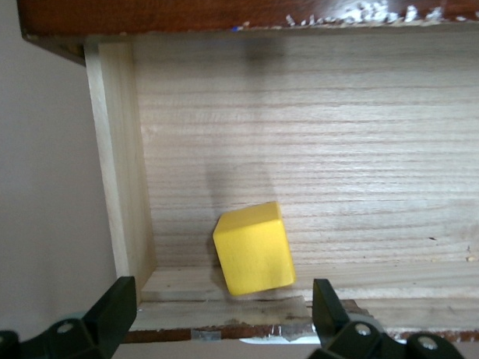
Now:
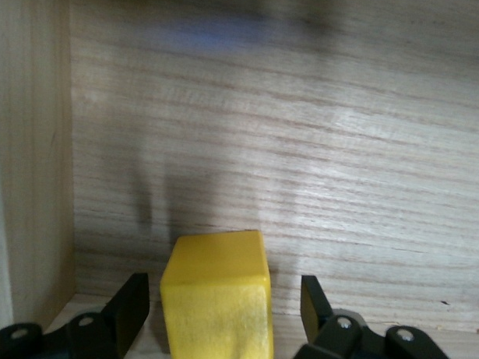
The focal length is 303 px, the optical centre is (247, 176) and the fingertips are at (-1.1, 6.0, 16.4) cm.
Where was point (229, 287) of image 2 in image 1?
[257, 229]
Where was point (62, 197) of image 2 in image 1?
[143, 197]
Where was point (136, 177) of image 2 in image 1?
[188, 177]
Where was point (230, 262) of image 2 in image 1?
[257, 217]
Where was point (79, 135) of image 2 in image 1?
[148, 155]
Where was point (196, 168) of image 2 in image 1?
[226, 164]
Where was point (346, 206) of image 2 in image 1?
[336, 174]
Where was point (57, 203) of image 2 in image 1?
[141, 200]
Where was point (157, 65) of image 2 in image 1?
[191, 101]
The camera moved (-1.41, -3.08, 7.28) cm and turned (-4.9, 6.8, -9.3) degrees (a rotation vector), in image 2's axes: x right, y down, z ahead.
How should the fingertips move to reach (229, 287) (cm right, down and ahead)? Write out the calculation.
In image 1: (257, 229)
Lens distortion: small
Without the rotation = (257, 229) rotated by (4.9, -6.8, 9.3) degrees = (215, 201)
Shift in y = 201 - 287 = -86 px
Pixels from centre = 201 - 176 = 25 px
Depth = (focal length * move down - pixels from centre * move ahead) / shift = (303 * (-3.08) - 25 * 7.28) / (-86) = (-933.24 - 182) / (-86) = -1115.24 / (-86) = 13.0 cm
Right of the camera = (x - centre x) * depth / focal length = (229 - 247) * 13.0 / 303 = -0.8 cm
Down from the camera = (y - centre y) * depth / focal length = (287 - 176) * 13.0 / 303 = 4.8 cm
From the fingertips = (right, down, depth) - fingertips = (-0.8, 4.8, 13.0) - (-1.1, 6.0, 16.4) = (0.3, -1.2, -3.4) cm
If I closed now, would that point be between the fingertips? maybe
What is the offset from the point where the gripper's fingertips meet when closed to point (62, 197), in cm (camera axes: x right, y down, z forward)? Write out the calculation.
In image 1: (143, 197)
Lens distortion: small
Without the rotation = (143, 197) rotated by (4.9, -6.8, 9.3) degrees = (101, 151)
Shift in y = 151 - 197 = -46 px
Pixels from centre = 151 - 176 = -25 px
Depth = (focal length * move down - pixels from centre * move ahead) / shift = (303 * (-3.08) - (-25) * 7.28) / (-46) = (-933.24 - (-182)) / (-46) = -751.24 / (-46) = 16.3 cm
Right of the camera ~ -10.1 cm
Down from the camera ~ 1.1 cm
From the fingertips = (right, down, depth) - fingertips = (-10.1, 1.1, 16.3) - (-1.1, 6.0, 16.4) = (-9.0, -4.9, -0.1) cm
If I closed now, would that point be between the fingertips? no
